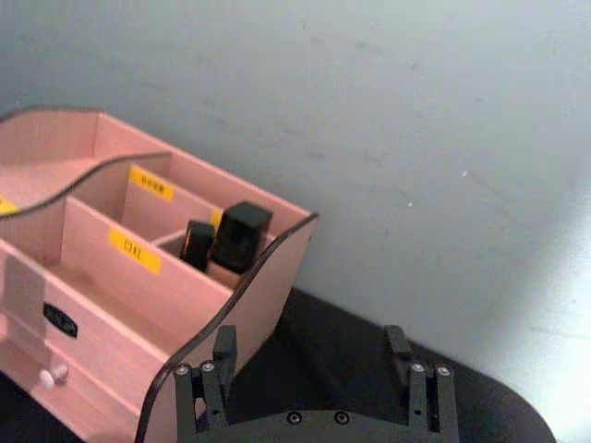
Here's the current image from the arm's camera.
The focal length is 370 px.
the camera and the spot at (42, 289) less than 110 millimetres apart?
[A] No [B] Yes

A

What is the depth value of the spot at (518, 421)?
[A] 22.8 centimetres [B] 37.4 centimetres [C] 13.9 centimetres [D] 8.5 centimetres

B

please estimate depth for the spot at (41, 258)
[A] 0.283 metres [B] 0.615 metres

A

